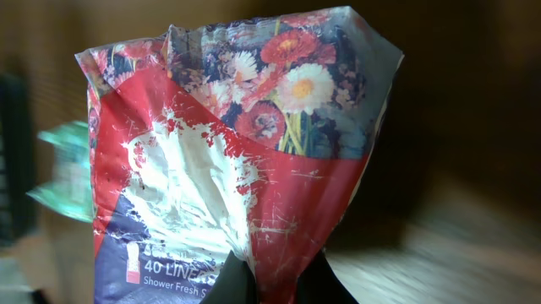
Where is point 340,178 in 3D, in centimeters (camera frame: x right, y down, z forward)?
(1.9, 0.7, 7.4)

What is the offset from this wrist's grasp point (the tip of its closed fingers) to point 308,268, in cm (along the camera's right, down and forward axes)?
(1.0, -0.7, -3.0)

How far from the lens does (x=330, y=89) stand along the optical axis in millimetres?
77

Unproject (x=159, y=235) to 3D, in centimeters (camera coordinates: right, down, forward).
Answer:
(-4.4, 3.4, 11.0)

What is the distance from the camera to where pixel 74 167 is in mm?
259

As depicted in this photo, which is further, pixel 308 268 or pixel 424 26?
pixel 424 26

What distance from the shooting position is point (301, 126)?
7.6 centimetres

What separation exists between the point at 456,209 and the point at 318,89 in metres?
0.07

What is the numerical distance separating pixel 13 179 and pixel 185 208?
0.60m

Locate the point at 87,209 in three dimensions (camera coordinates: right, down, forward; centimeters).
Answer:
(-18.0, 5.9, 27.1)

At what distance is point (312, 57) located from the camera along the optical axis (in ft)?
0.26

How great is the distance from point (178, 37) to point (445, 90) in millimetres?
101

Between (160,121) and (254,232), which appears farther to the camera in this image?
(160,121)

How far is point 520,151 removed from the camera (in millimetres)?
91

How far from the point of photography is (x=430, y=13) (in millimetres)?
102

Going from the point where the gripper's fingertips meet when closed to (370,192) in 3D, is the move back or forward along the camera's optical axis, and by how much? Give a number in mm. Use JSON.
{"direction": "forward", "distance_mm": 28}

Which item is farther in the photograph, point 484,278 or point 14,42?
point 14,42

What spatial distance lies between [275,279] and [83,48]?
0.34 metres

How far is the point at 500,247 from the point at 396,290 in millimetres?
44

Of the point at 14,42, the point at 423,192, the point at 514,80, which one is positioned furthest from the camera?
the point at 14,42

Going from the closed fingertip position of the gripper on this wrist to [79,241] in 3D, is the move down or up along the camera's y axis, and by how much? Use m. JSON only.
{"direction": "down", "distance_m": 0.091}

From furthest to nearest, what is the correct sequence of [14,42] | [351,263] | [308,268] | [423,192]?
[14,42], [351,263], [423,192], [308,268]

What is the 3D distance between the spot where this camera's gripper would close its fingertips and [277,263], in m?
0.03

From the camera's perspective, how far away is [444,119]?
0.338 feet

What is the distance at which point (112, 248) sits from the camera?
4.76 inches

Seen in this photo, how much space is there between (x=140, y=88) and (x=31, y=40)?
0.46 metres

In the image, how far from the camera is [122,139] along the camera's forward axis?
111 mm
